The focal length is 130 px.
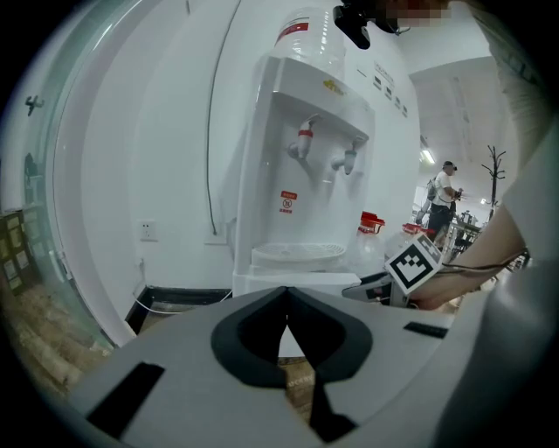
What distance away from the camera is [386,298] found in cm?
18.6

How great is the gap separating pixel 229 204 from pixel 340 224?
0.383 metres

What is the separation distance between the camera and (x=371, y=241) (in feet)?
1.552

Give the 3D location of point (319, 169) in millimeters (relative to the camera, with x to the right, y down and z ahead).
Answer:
(83, -119, 273)

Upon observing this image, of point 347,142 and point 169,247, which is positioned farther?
point 169,247

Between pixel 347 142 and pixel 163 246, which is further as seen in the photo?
pixel 163 246

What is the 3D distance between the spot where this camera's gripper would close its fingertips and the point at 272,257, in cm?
13.6

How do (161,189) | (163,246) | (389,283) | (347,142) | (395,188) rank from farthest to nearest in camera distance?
(395,188)
(163,246)
(161,189)
(347,142)
(389,283)

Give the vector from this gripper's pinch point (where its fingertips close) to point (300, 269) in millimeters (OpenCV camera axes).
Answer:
(31, 44, 160)

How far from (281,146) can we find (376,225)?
1.629 feet

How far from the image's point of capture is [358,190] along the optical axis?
29.8 centimetres

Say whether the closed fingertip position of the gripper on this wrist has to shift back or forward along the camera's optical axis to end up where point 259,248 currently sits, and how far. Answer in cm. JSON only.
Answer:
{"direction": "forward", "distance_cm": 14.2}

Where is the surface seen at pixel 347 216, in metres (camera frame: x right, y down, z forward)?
(0.170, -0.018, 0.321)

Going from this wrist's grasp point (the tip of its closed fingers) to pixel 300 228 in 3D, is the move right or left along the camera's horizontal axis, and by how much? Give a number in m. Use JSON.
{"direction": "right", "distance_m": 0.036}

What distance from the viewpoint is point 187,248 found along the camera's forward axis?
0.456m

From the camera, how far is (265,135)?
0.194 metres

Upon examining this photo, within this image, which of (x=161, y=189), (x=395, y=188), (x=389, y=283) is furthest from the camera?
(x=395, y=188)

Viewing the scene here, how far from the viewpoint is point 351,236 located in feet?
1.057

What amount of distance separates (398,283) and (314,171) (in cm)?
26.2

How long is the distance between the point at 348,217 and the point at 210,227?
18.44 inches

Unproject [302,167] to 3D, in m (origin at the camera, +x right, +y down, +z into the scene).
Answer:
(0.044, -0.116, 0.259)

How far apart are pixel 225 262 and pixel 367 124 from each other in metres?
0.669

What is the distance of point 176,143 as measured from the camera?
350 mm

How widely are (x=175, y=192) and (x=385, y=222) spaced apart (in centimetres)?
126.5

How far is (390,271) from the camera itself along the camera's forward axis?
17.3 centimetres

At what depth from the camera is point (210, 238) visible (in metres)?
0.476

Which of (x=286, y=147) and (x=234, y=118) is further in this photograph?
(x=234, y=118)
